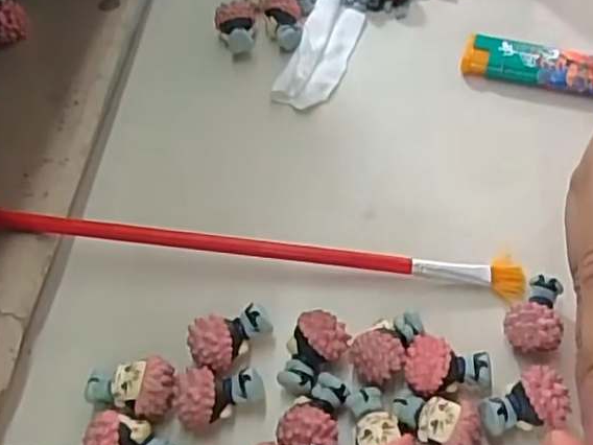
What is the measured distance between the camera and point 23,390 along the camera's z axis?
25.6 cm

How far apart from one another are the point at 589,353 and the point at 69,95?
0.249 meters

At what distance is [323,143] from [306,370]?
11.5 cm

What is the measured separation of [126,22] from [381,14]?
5.09 inches

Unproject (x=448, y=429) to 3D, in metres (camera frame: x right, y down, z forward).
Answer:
(0.049, 0.065, 0.214)

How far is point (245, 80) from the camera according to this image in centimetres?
33.9

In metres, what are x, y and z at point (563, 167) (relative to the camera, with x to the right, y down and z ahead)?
(0.112, -0.023, 0.273)

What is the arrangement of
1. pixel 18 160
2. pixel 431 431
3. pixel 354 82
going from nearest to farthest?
pixel 431 431 → pixel 18 160 → pixel 354 82

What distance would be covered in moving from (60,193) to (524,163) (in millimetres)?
193

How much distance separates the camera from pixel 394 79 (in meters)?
0.326

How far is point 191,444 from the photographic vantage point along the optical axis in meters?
0.237

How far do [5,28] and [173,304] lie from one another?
16.2cm

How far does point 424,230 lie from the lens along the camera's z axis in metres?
0.276

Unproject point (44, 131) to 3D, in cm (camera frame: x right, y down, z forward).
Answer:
(-10.7, -4.0, 30.0)

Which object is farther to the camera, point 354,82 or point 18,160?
point 354,82

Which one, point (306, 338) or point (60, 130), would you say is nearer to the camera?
point (306, 338)

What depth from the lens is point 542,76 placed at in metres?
0.307

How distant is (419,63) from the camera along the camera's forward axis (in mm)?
331

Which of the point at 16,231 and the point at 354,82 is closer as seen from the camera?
the point at 16,231

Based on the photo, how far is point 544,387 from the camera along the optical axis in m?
0.218

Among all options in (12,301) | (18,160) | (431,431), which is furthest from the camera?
(18,160)

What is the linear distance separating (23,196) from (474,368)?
7.39 inches

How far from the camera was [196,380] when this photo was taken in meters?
0.231
